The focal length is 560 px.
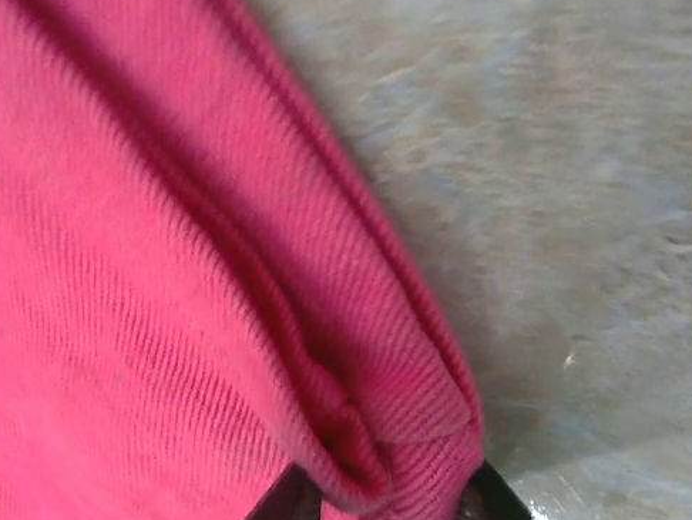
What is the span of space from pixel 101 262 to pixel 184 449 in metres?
0.038

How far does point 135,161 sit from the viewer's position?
0.255ft

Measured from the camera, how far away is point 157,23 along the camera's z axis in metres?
0.071

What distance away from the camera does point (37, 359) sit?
10.9 cm

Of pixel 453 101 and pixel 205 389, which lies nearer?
pixel 453 101

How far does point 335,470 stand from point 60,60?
6.8cm

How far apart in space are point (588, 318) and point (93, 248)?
0.243 feet

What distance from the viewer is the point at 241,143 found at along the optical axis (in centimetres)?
7.4

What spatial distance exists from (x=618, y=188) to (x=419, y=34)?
29mm

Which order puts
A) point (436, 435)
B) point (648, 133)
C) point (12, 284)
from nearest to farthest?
point (648, 133)
point (436, 435)
point (12, 284)

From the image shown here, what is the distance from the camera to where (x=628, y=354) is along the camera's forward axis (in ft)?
0.238

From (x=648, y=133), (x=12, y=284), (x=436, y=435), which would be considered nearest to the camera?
(x=648, y=133)

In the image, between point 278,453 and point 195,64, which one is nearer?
point 195,64

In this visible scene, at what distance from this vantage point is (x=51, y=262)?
0.312ft

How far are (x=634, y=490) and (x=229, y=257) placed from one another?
7.1 cm

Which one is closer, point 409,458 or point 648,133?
point 648,133

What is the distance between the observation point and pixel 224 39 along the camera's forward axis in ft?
0.227

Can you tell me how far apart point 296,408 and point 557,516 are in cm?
4.9

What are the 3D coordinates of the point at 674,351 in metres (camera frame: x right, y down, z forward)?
(0.043, 0.012, 0.070)

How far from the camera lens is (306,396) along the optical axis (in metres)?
0.081

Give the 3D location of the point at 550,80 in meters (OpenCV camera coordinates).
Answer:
(0.023, -0.020, 0.061)

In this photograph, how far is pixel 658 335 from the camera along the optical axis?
7.0cm

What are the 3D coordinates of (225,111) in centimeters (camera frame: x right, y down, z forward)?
(-1.5, -1.9, 7.3)
